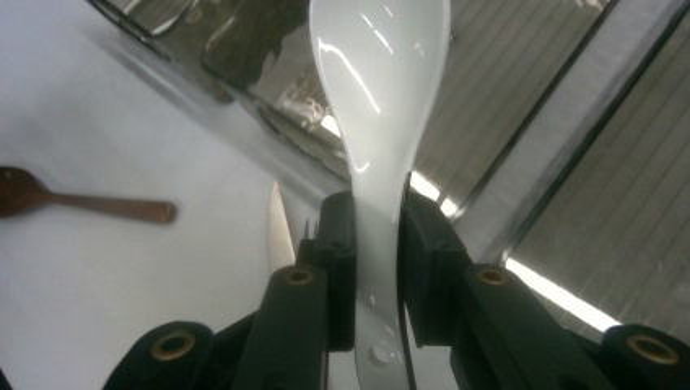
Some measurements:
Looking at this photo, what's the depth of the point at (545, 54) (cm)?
Roughly 23.0 centimeters from the viewpoint.
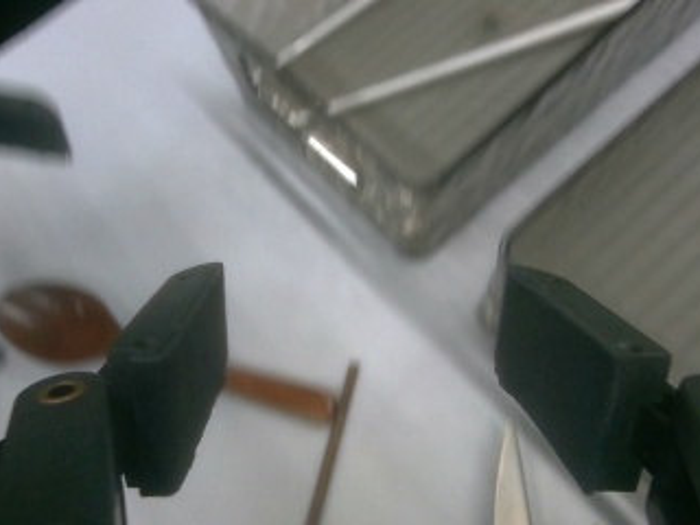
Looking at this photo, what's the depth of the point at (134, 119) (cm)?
Roughly 28.2 centimeters from the viewpoint.
